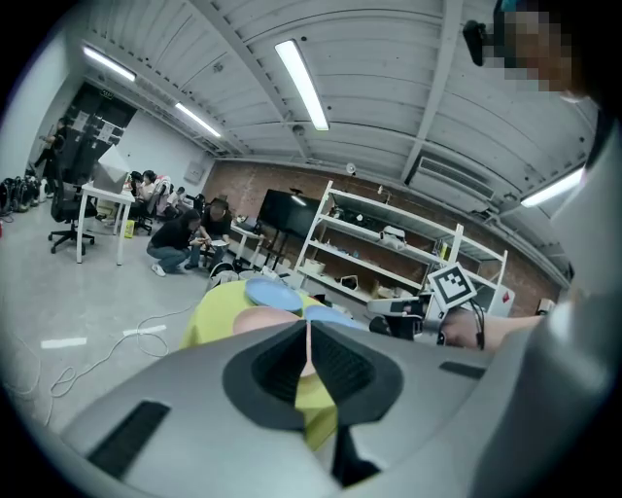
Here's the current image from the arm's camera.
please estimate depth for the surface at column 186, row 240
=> 145.3 cm
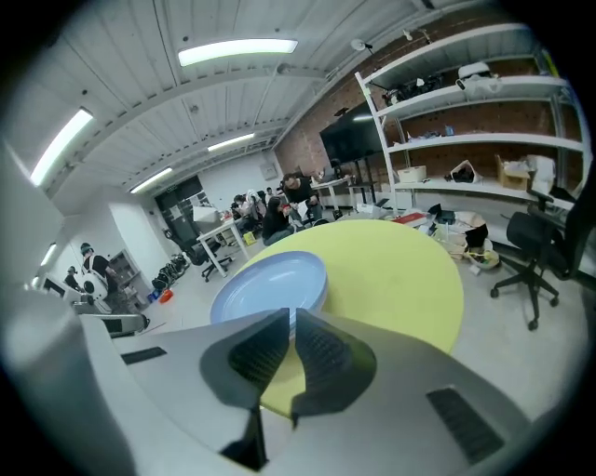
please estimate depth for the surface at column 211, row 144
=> 277.1 cm
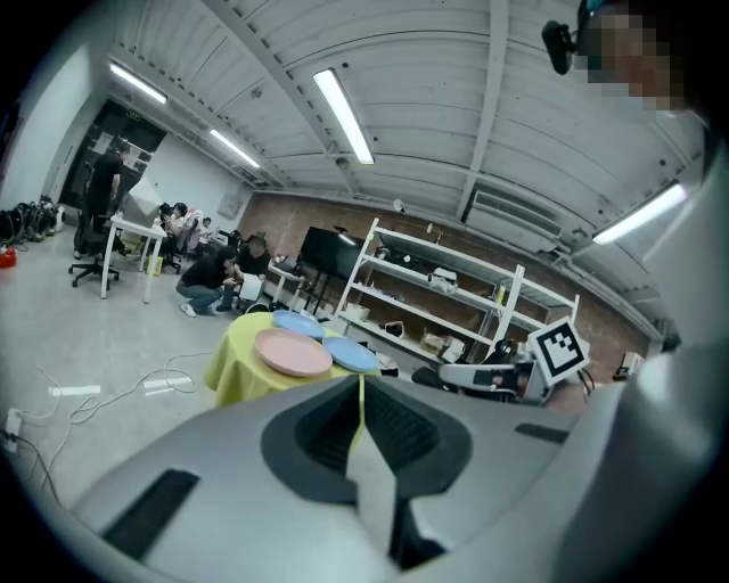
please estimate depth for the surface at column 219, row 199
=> 363.9 cm
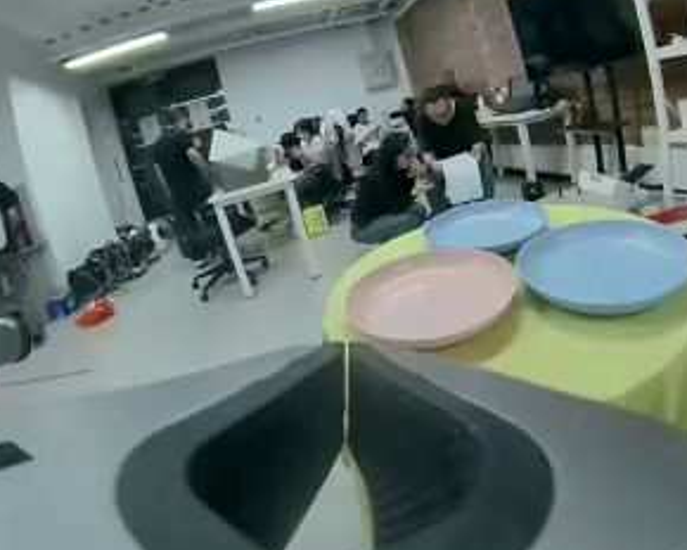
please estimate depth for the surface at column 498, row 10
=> 265.3 cm
